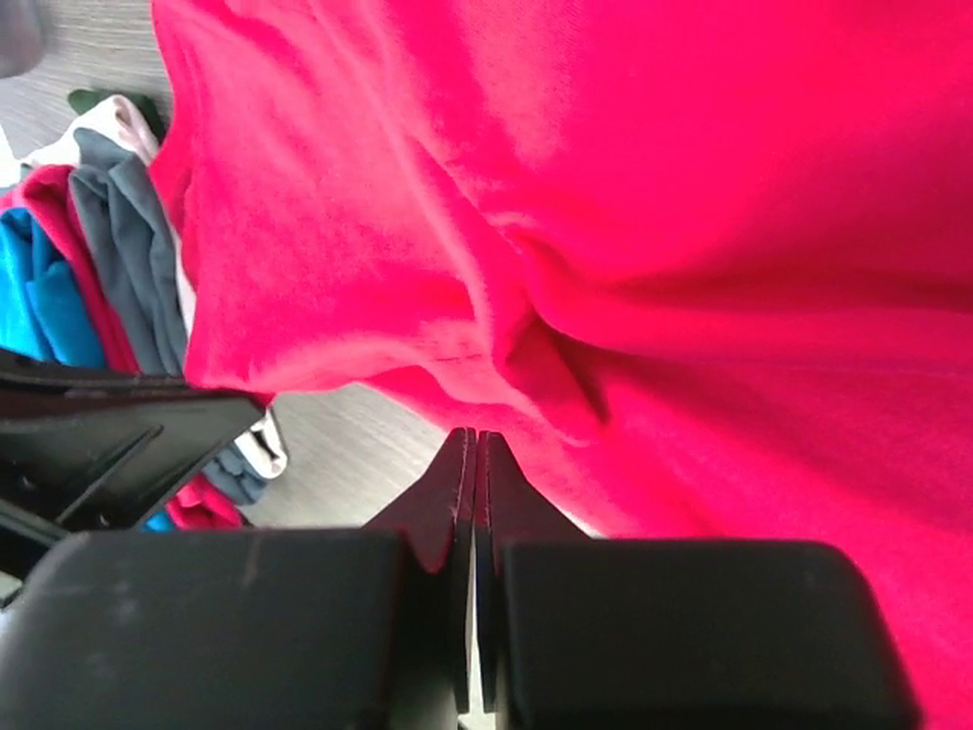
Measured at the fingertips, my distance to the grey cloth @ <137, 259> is 9.6 inches.
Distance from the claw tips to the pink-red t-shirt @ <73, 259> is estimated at 10.0 inches.
